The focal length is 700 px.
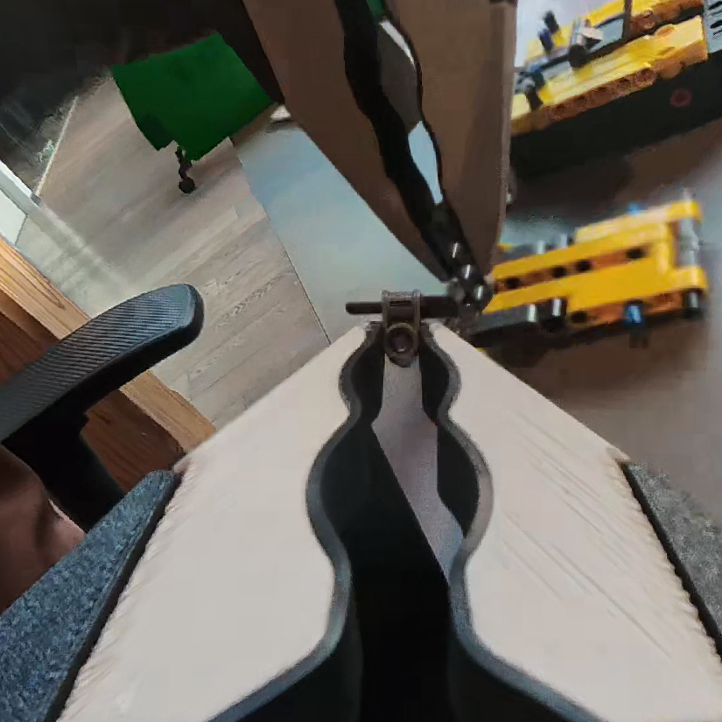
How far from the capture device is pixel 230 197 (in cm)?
289.2

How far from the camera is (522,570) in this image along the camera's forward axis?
7.8 centimetres

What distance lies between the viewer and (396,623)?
0.19 metres

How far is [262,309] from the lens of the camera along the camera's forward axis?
6.643 ft

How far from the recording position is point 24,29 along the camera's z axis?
0.32 metres

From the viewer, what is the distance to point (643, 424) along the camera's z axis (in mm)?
182

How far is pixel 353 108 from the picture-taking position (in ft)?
0.60

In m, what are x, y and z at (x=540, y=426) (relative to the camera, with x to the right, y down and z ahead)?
(0.027, 0.010, 0.102)

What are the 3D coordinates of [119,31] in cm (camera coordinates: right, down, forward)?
(-10.5, -14.5, 33.3)

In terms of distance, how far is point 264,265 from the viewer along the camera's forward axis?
2.22 m

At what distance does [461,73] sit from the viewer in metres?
0.17
